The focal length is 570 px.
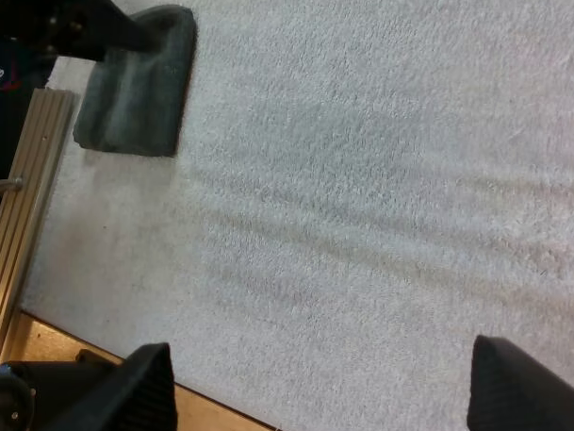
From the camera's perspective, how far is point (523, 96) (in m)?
0.38

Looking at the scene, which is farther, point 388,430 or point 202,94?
point 202,94

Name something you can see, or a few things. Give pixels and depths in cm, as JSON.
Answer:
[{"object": "folded towel", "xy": [137, 90], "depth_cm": 59.3}, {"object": "aluminium rail", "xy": [19, 207], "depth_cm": 67.4}]

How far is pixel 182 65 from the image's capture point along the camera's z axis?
1.861 feet

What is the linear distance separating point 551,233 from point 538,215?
0.01 m

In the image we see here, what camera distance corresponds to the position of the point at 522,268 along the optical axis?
36.2 centimetres

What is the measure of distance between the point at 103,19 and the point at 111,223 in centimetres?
20.5

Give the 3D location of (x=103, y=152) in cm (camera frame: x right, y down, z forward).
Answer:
(-20.1, -6.9, 63.3)

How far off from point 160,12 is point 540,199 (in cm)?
41.3

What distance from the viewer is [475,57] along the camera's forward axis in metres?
0.41

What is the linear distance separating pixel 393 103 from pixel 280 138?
4.21 inches

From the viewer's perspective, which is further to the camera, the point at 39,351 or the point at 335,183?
the point at 39,351

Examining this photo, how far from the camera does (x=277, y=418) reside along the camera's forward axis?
44.2cm

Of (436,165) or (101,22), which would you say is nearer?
(436,165)

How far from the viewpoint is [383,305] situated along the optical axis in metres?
0.41

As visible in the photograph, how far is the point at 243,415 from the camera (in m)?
0.46

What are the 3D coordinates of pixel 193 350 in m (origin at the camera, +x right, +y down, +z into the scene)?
(-0.082, 0.119, 0.505)

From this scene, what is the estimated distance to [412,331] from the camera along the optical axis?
395 millimetres
